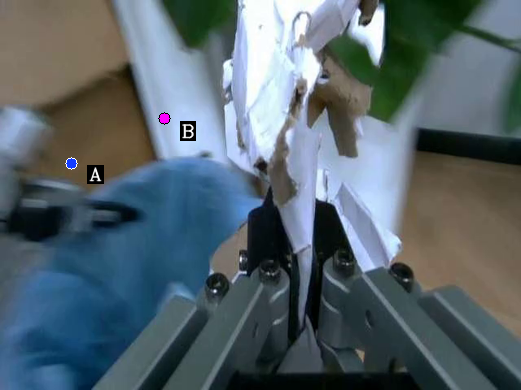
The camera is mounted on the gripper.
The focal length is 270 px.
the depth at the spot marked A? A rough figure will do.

I'd say 68 centimeters.

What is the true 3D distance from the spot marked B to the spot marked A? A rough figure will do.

I get 25 centimeters.

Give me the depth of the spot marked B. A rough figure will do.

I'd say 72 centimeters.

